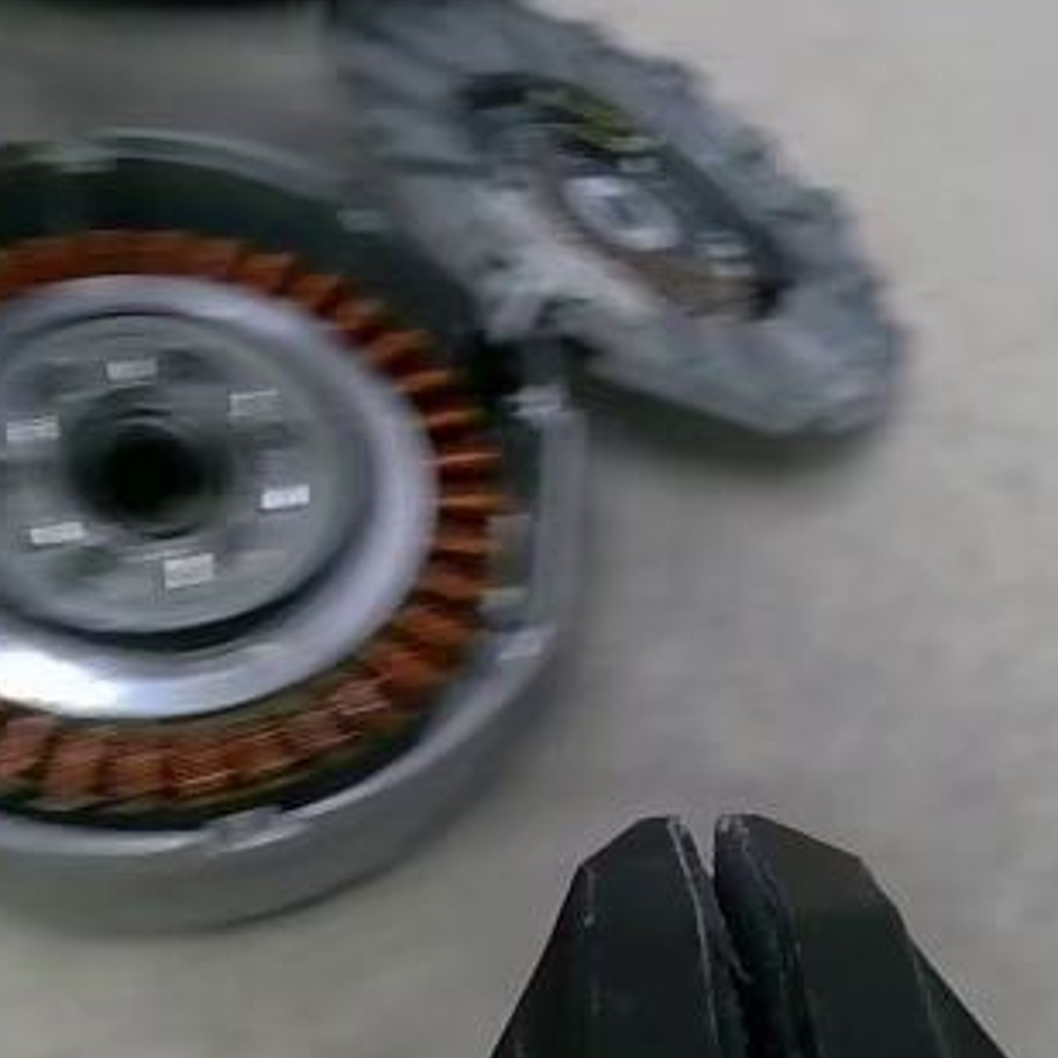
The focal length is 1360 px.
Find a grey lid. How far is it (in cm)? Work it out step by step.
Position in the image: (568, 173)
Endpoints: (334, 52), (895, 364)
Size in the image = √((895 - 334)² + (364 - 52)²) = 642 px
Physical size ≈ 8.6 cm
Distance from the camera = focal length · physical size / size in the image = 1360 · 8.6 / 642 = 18.2 cm
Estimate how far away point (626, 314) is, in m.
0.162
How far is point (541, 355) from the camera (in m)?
0.156
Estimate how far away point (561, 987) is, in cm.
7.6
